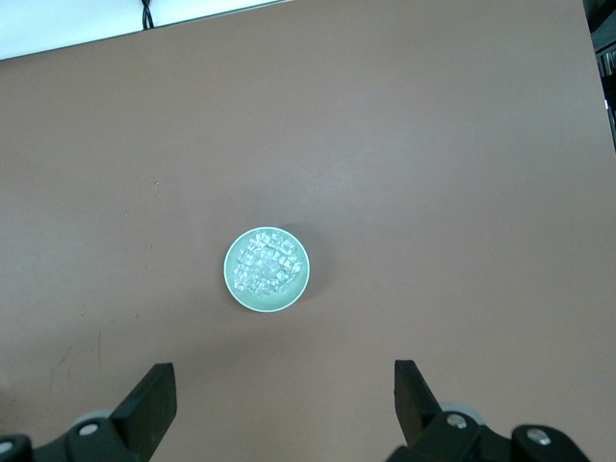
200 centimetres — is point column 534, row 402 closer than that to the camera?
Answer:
yep
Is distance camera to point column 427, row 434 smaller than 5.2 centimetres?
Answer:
nope
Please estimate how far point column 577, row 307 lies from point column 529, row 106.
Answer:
37.3 centimetres
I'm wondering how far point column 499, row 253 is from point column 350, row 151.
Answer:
32.0 centimetres
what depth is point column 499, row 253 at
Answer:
65.9 centimetres
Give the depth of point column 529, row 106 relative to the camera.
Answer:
65.6 centimetres
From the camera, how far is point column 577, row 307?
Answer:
66.9 centimetres
